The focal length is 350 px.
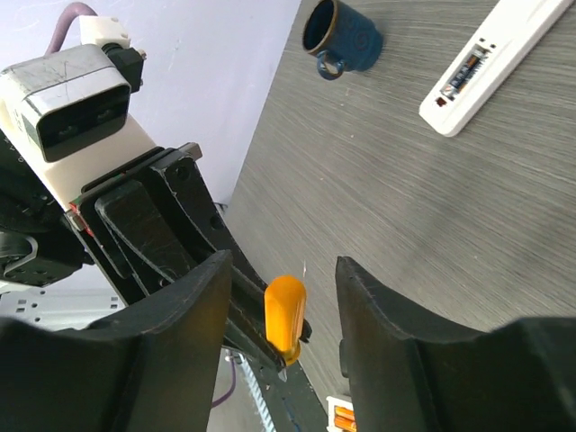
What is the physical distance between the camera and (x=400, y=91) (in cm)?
38.0

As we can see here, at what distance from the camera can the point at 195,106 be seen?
0.687 meters

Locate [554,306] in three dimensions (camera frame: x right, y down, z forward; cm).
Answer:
(17.9, 6.1, 23.5)

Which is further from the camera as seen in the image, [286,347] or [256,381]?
[256,381]

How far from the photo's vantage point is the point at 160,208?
183mm

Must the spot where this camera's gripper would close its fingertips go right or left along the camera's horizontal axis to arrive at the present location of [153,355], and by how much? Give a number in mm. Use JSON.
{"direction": "left", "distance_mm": 21}

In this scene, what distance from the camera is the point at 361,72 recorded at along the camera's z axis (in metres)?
0.440

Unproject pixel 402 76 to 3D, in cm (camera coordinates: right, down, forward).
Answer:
(12.3, -15.0, 38.0)

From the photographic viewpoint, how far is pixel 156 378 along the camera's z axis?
2.46 inches

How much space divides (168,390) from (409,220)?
12.34 inches

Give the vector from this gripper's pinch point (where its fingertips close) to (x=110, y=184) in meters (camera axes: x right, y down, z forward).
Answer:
(-0.083, -0.033, 0.019)

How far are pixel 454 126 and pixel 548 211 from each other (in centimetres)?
10.3

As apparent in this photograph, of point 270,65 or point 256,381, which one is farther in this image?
point 270,65

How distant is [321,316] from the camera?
43.7 centimetres

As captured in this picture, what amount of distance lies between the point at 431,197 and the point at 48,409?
1.093 feet

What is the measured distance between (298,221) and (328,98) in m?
0.179

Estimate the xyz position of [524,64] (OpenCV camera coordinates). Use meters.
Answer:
(0.185, -0.119, 0.274)

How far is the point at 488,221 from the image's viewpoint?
0.920 feet

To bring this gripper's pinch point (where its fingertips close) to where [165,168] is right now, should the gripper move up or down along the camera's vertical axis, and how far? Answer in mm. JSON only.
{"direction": "up", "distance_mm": 41}

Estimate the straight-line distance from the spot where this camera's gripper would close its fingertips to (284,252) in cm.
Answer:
38.5

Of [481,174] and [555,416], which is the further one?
[481,174]

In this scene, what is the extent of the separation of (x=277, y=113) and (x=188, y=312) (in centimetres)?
57.0

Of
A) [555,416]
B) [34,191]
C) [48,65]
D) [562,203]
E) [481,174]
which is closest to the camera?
[555,416]

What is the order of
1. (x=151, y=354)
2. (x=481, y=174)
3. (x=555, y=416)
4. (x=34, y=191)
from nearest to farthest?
(x=555, y=416) < (x=151, y=354) < (x=34, y=191) < (x=481, y=174)

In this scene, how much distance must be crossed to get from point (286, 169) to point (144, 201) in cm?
40.3

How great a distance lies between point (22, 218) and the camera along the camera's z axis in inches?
8.82

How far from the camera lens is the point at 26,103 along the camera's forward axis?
0.133 metres
